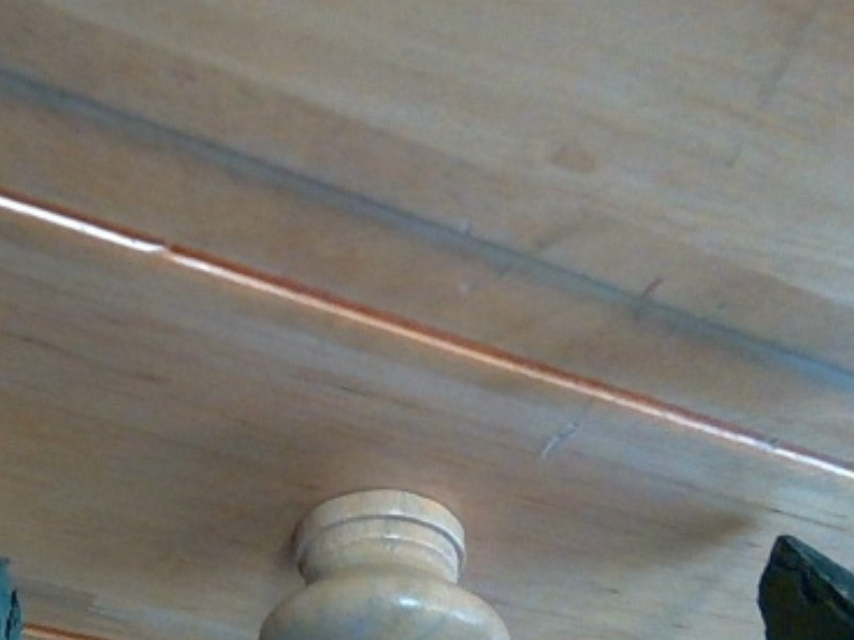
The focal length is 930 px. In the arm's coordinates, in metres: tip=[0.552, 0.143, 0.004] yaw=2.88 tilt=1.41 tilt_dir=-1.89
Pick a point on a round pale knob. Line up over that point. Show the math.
Round pale knob: pixel (386, 617)
Going straight down, the gripper lands at: (361, 559)
Offset right in the image: about -0.002 m
Offset up in the image: about -0.012 m
Image right, in the arm's axes = (cos(yaw), sin(yaw)) = (cos(2.88), sin(2.88)) = (-0.966, 0.259)
Image up, in the arm's axes = (-sin(yaw), cos(yaw)) = (-0.259, -0.966)
Move = offset right * image right + offset up * image up = -0.002 * (-0.966, 0.259) + (-0.012) * (-0.259, -0.966) = (0.005, 0.011) m
New position = tip + move = (0.552, 0.143) + (0.005, 0.011) = (0.557, 0.154) m
Length of the move = sqrt(0.005^2 + 0.011^2) = 0.012 m
Lined up before the move (within 0.02 m)? 0.012 < 0.02, so yes
